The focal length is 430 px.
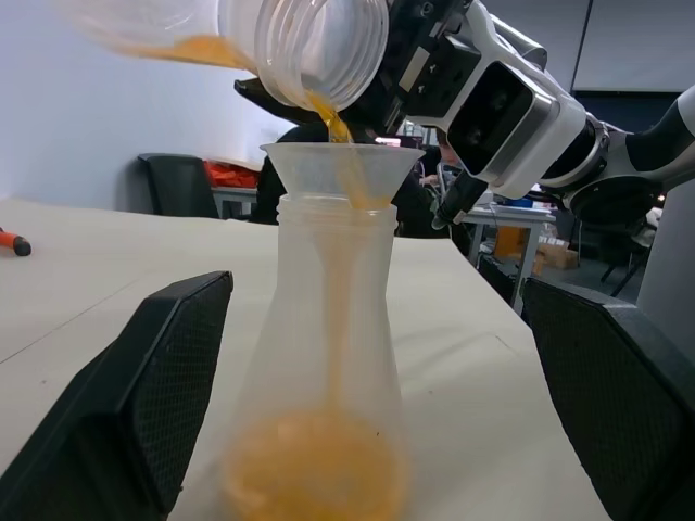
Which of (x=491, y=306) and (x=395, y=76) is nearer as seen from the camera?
(x=395, y=76)

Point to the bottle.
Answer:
(325, 357)

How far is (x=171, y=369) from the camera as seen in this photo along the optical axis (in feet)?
0.22

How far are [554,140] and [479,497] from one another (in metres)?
0.18

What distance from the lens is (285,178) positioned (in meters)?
0.14

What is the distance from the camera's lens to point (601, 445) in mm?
70

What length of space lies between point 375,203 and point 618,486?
96 mm

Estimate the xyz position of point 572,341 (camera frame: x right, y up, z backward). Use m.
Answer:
(0.042, -0.015, -0.079)

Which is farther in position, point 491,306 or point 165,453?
point 491,306

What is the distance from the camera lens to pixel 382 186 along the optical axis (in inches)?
5.35

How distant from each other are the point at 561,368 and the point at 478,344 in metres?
0.32

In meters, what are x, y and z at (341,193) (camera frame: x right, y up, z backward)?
(-0.001, 0.021, -0.135)

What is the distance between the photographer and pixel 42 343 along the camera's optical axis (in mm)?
312

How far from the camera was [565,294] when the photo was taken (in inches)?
3.28

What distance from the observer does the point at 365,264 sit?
14.6 cm

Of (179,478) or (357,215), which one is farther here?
(357,215)

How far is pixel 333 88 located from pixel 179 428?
0.12 meters

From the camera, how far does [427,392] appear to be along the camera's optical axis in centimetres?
31.1

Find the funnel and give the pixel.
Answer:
(342,168)
